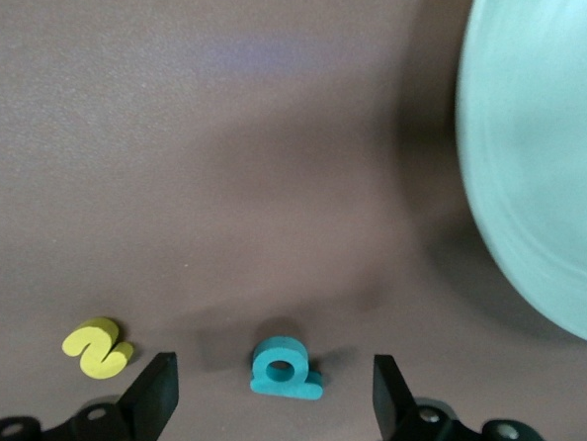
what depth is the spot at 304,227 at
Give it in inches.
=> 5.9 in
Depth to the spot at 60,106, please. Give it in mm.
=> 137 mm
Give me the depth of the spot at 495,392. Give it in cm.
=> 17.1 cm
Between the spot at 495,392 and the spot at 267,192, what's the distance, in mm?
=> 139 mm
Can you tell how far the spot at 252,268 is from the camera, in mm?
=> 154 mm
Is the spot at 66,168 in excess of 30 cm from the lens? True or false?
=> False
